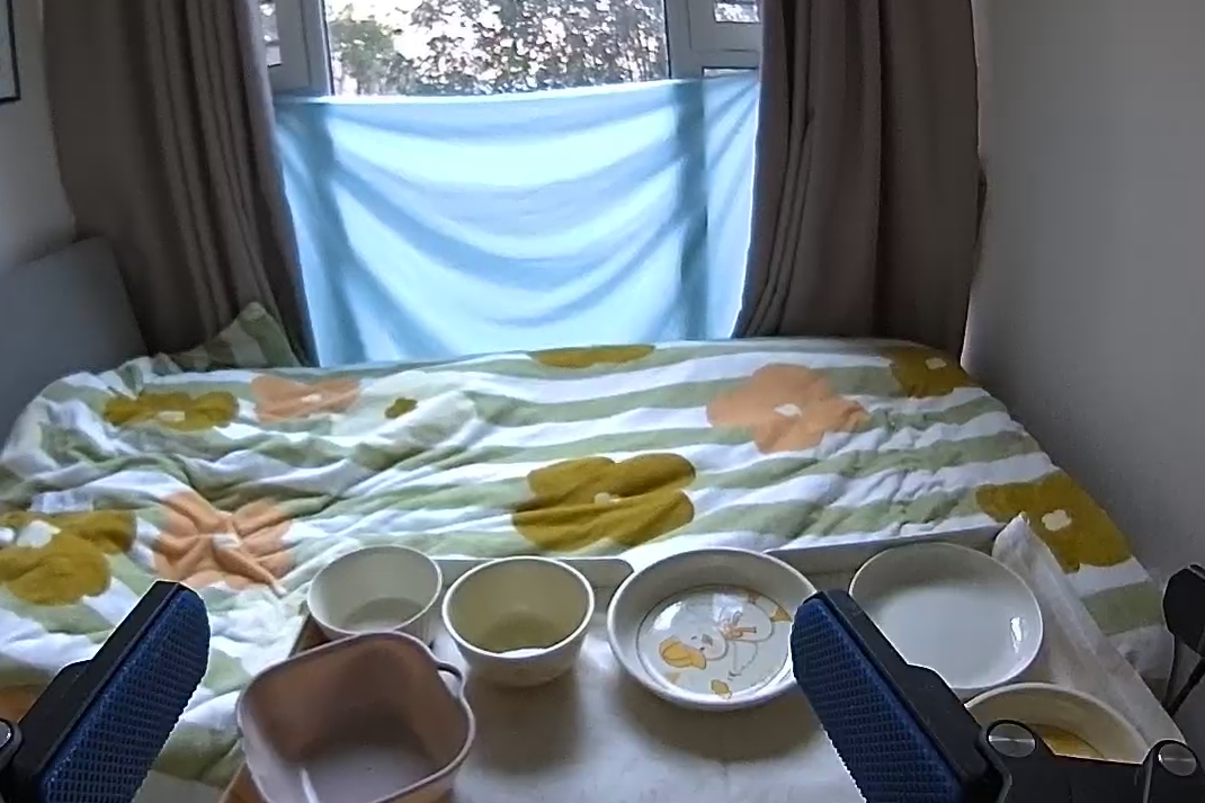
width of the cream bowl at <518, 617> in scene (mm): 120
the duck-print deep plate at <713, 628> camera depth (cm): 56.9
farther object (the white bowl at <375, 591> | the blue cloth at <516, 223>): blue cloth
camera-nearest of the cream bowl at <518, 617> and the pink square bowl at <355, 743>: pink square bowl
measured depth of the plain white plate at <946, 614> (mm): 528
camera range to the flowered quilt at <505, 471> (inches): 47.5
